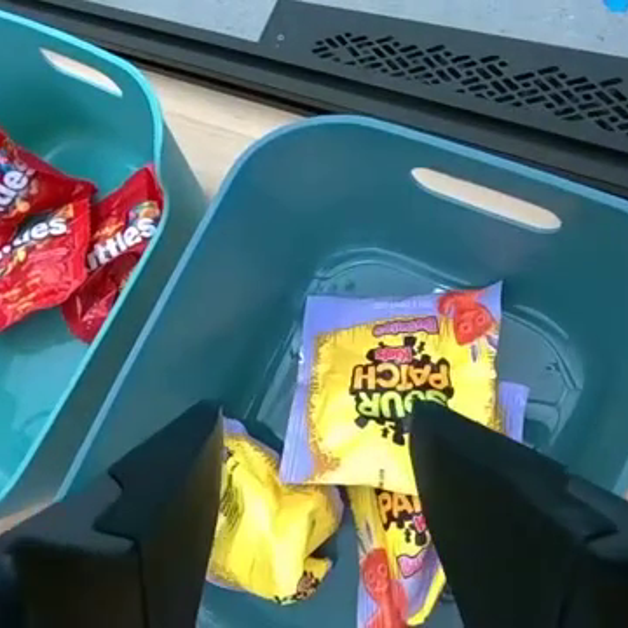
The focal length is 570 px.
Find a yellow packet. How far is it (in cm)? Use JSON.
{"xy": [398, 351], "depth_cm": 20.1}
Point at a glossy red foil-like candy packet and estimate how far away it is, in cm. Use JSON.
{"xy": [35, 269], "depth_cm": 26.1}
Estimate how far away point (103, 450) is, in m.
0.180
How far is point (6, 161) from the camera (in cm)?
25.6
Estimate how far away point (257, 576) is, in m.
0.197
